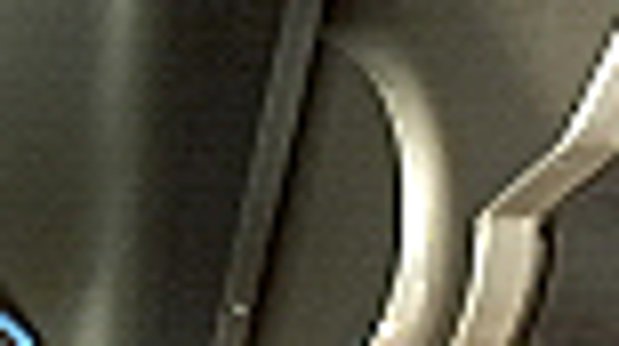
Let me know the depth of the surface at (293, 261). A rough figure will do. 200 mm.
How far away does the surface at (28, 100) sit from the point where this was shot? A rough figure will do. 189 mm.
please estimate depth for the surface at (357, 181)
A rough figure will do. 181 mm.
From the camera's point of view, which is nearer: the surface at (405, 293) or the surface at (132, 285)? The surface at (405, 293).
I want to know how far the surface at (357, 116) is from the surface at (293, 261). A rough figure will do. 45 mm.
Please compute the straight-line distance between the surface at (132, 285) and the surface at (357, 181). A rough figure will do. 75 mm.
